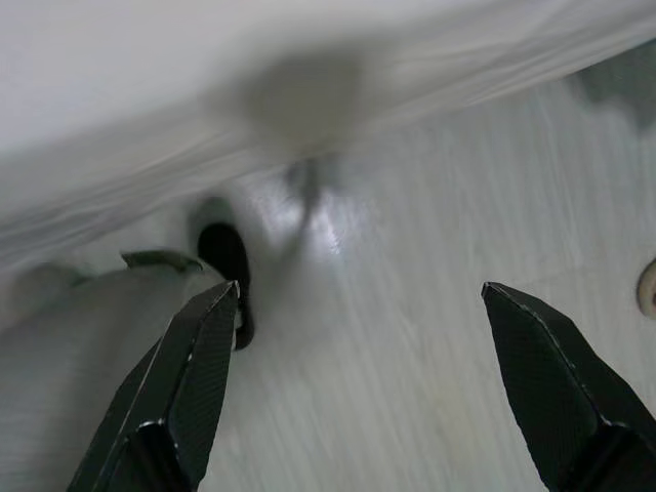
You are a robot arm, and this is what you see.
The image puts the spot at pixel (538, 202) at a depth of 62.3 cm.
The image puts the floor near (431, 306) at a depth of 64.4 cm.
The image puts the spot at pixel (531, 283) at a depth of 64.3 cm.
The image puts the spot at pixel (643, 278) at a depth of 64.7 cm.
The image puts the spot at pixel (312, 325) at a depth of 63.9 cm.
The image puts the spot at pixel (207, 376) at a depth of 8.5 cm.
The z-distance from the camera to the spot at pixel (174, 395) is 7.1 cm.
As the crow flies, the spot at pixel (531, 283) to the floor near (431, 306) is 16.1 cm.
